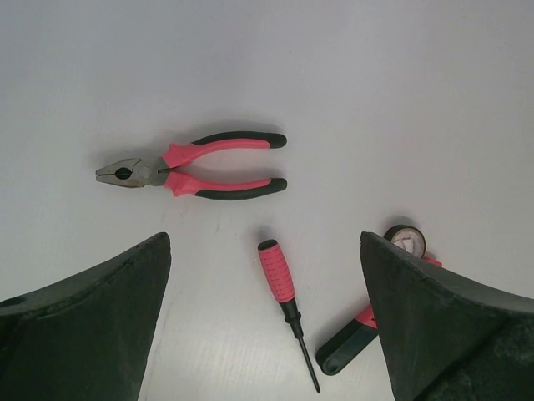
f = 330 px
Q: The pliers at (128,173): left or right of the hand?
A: It's left for the pliers at (128,173).
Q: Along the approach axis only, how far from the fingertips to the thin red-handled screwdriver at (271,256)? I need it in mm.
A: Something like 64 mm.
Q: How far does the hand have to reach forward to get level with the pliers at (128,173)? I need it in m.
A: Roughly 0.110 m ahead of the tips.
